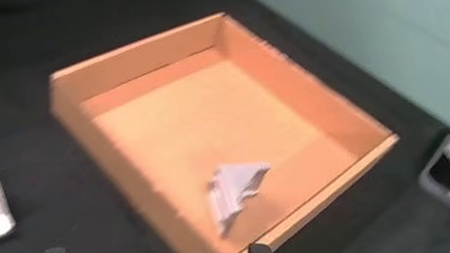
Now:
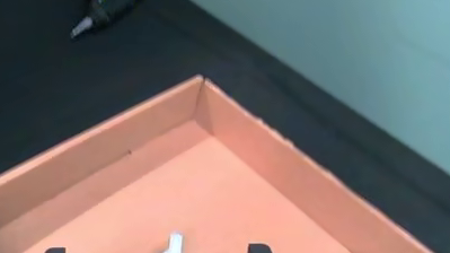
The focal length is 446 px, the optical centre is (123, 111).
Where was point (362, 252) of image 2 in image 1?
[331, 133]
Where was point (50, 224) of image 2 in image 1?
[113, 102]
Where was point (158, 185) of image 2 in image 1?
[187, 86]
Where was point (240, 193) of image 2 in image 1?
[246, 95]
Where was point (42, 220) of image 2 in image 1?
[108, 100]
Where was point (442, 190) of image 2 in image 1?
[396, 105]
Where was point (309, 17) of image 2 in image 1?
out of view
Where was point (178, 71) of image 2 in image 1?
[201, 17]
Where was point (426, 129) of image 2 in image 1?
[404, 89]
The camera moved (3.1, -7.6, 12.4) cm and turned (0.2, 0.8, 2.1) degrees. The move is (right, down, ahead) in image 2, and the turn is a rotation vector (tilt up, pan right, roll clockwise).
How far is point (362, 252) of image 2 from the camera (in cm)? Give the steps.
In image 1: (331, 133)
Lens distortion: small
Without the rotation = (331, 133) rotated by (-0.2, -0.8, -2.1) degrees = (324, 127)
Disparity in y = 127 - 252 = -125 px
Pixels from centre = 127 - 111 = 16 px
Depth = (focal length · move down - pixels from centre · move ahead) / disparity = (446 · (-7.6) - 16 · 12.4) / (-125) = (-3389.6 - 198.4) / (-125) = -3588 / (-125) = 28.7 cm
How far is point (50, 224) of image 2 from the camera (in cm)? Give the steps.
In image 1: (113, 102)
Lens distortion: small
Without the rotation = (113, 102) rotated by (-0.2, -0.8, -2.1) degrees = (106, 104)
Disparity in y = 104 - 224 = -120 px
Pixels from centre = 104 - 111 = -7 px
Depth = (focal length · move down - pixels from centre · move ahead) / disparity = (446 · (-7.6) - (-7) · 12.4) / (-120) = (-3389.6 - (-86.8)) / (-120) = -3302.8 / (-120) = 27.5 cm
